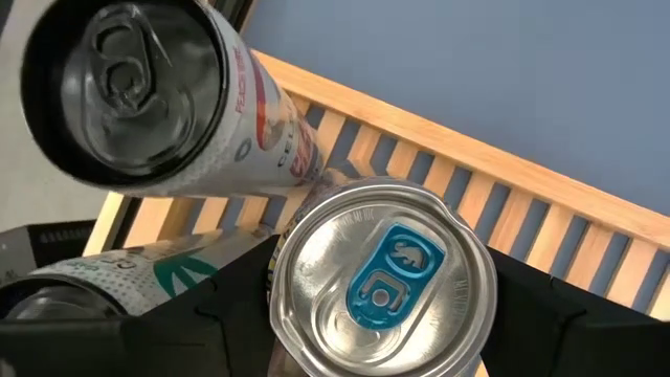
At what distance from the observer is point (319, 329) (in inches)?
3.16

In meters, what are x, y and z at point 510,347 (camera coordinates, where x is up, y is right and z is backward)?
(-0.035, 0.039, -0.076)

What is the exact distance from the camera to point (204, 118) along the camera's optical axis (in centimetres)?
8.3

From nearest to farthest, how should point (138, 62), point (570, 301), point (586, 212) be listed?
point (570, 301), point (138, 62), point (586, 212)

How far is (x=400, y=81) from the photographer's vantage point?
255 millimetres

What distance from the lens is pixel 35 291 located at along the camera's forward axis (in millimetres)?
86

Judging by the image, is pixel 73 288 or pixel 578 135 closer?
pixel 73 288

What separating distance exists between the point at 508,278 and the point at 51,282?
112 mm

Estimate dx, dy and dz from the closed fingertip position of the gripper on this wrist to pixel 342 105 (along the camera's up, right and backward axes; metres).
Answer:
(0.078, -0.007, -0.119)

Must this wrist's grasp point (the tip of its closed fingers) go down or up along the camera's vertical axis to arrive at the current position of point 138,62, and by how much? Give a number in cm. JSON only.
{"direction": "up", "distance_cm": 5.1}

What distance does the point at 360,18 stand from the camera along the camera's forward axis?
0.261m

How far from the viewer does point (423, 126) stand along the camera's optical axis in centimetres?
22.2

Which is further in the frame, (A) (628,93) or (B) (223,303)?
(A) (628,93)

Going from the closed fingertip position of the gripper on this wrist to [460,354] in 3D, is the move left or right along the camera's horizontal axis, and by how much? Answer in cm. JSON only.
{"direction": "right", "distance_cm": 2.0}

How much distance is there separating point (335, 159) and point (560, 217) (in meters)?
0.153

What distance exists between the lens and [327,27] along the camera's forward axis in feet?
0.861

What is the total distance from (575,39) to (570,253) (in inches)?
6.19

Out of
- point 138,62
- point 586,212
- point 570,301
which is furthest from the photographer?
point 586,212

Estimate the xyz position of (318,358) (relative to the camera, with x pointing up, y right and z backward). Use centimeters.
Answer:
(-3.9, -0.4, -7.9)

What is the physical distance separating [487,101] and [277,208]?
0.171 metres

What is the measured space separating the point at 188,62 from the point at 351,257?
64mm

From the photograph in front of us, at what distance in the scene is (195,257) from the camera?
0.400 feet

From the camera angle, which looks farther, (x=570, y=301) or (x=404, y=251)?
(x=404, y=251)

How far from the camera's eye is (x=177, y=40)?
0.086 m

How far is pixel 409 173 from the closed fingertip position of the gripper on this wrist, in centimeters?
13.2

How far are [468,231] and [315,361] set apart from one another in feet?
0.158

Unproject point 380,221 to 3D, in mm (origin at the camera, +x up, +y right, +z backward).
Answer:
(-7, 11, -85)
